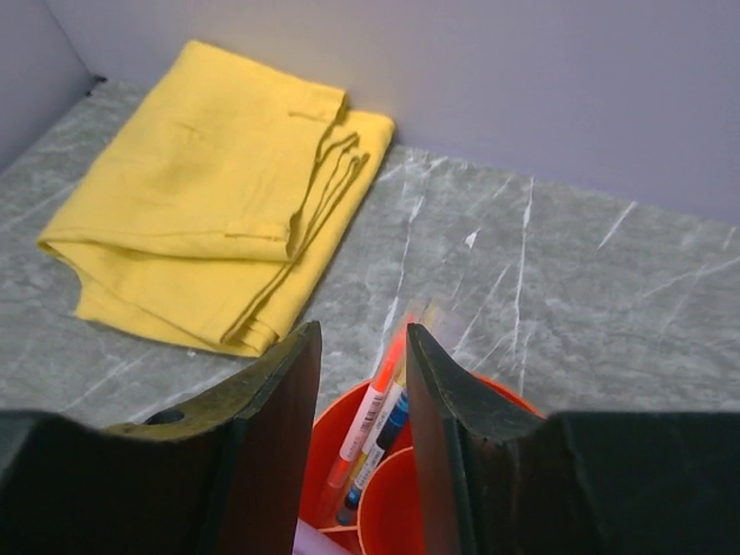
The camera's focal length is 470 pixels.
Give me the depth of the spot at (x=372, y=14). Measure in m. 0.391 m
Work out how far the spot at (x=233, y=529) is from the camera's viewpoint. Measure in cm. 6.9 cm
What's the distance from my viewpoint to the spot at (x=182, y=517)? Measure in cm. 5.7 cm
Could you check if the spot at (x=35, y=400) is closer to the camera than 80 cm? yep
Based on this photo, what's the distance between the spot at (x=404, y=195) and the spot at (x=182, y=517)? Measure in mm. 404 mm
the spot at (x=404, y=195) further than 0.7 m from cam nope
